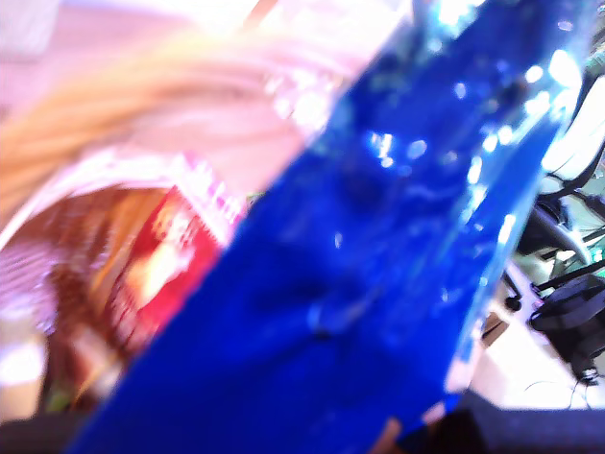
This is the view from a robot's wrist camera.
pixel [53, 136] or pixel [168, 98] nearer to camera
pixel [53, 136]

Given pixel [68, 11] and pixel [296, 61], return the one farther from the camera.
pixel [296, 61]

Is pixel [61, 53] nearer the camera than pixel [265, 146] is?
yep

